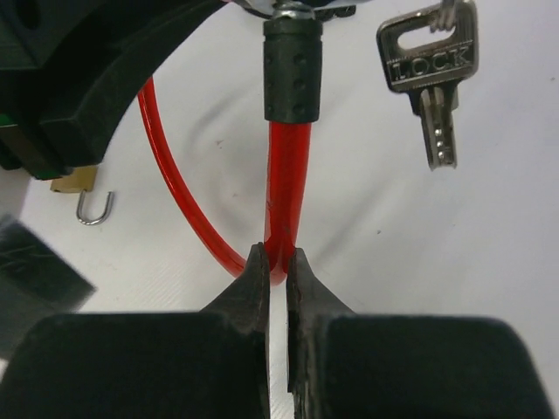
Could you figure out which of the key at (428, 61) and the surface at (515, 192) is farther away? the surface at (515, 192)
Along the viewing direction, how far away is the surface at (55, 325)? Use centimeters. 3.5 centimeters
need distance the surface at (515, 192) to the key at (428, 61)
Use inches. 9.3 inches
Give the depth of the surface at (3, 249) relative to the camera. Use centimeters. 6.4 centimeters
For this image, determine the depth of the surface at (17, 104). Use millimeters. 93 millimeters
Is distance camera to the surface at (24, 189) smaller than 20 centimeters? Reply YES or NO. NO
